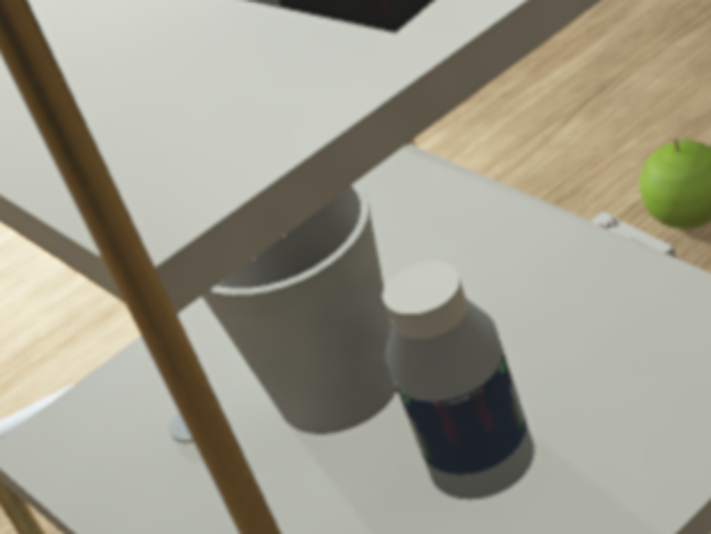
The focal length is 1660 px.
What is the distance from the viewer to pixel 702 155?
44.85 inches

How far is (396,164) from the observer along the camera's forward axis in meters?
0.875

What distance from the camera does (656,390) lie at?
2.257ft

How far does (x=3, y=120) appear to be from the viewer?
0.518 m

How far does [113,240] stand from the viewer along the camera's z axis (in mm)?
416

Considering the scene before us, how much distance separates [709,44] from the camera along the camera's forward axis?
52.96 inches
